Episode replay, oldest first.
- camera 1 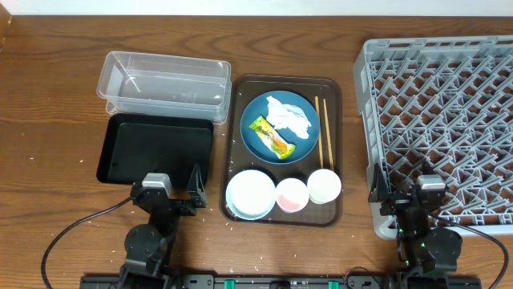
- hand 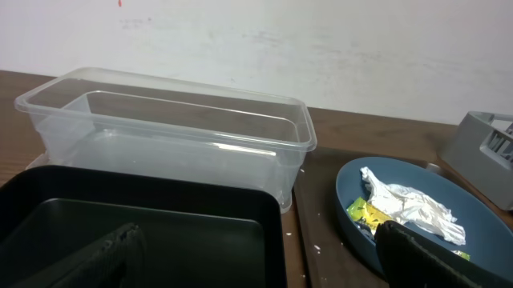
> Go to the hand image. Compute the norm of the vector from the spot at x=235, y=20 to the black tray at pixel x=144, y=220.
Close to 41.8 cm.
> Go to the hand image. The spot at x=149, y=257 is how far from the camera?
About 24.9 cm from the camera.
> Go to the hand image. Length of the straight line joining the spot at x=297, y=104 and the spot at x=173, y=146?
Close to 18.2 cm.
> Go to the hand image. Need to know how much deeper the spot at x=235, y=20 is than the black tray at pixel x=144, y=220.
The spot at x=235, y=20 is farther by 23.9 cm.
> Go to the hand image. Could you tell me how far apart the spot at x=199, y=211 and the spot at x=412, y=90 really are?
About 59.4 cm, straight-line.
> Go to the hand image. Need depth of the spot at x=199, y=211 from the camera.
The depth is 30.2 cm.
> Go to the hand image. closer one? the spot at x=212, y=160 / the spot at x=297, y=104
The spot at x=212, y=160, I think.
